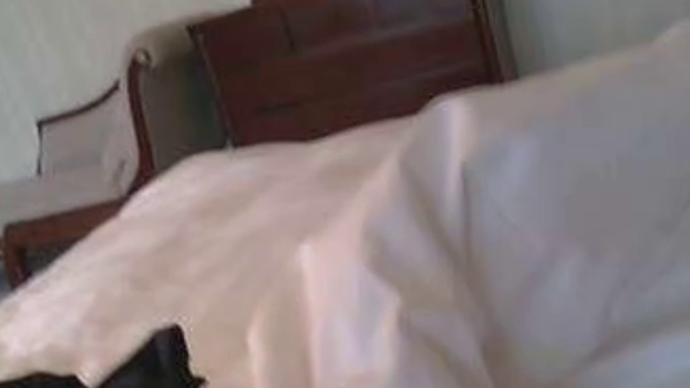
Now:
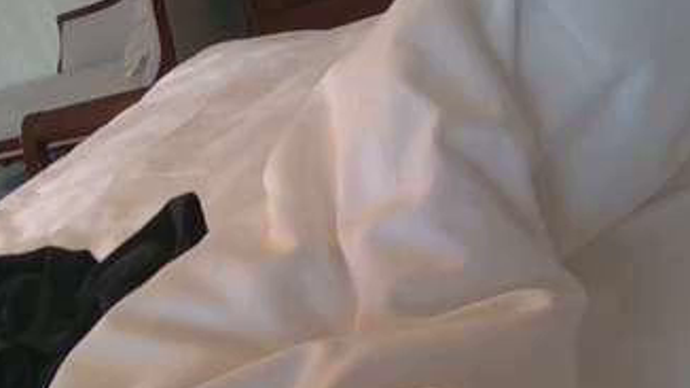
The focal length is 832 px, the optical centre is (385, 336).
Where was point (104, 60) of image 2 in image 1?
[83, 164]
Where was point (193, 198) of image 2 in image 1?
[177, 330]
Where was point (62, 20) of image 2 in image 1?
[41, 124]
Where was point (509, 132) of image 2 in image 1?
[461, 315]
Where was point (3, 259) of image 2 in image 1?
out of view
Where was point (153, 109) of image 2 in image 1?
[133, 224]
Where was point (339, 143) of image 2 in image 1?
[315, 318]
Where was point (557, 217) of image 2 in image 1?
[507, 378]
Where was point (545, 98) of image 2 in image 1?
[492, 280]
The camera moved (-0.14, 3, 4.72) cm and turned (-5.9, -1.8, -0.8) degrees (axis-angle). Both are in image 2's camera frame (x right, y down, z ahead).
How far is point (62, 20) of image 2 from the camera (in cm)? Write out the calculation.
Match in image 1: (41, 124)
Lens distortion: small
Without the rotation = (41, 124) rotated by (5.9, 1.8, 0.8) degrees = (64, 29)
Disparity in y = 29 - 20 = 9 px, too small to triangulate
Depth by eye ≈ 391.2 cm
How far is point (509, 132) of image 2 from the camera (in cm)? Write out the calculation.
Match in image 1: (461, 315)
Lens distortion: small
Without the rotation = (461, 315) rotated by (5.9, 1.8, 0.8) degrees = (489, 230)
Disparity in y = 230 - 132 = 98 px
Pixels from centre = 230 - 336 = -106 px
Depth = (focal length · move down - pixels from centre · move ahead) / disparity = (832 · 3 - (-106) · 4.72) / 98 = (2496 - (-500.32)) / 98 = 2996.32 / 98 = 30.6 cm
